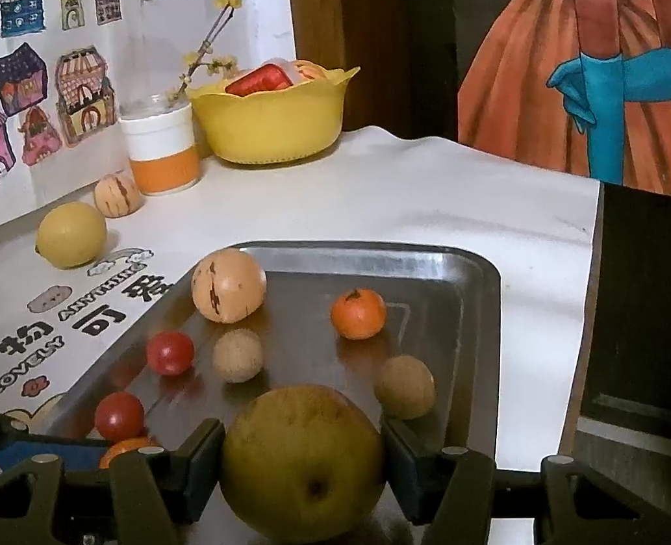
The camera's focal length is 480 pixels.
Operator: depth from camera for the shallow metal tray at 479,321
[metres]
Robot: The depth is 0.24 metres.
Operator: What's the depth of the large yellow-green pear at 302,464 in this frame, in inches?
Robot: The large yellow-green pear at 302,464 sits about 4 inches away.
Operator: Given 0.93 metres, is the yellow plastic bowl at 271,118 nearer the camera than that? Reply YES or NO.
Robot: YES.
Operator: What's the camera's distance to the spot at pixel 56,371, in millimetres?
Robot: Depth: 252 millimetres.
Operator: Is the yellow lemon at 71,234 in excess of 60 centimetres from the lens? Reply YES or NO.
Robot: NO.
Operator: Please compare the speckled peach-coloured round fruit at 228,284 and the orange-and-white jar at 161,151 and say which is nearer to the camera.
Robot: It's the speckled peach-coloured round fruit.
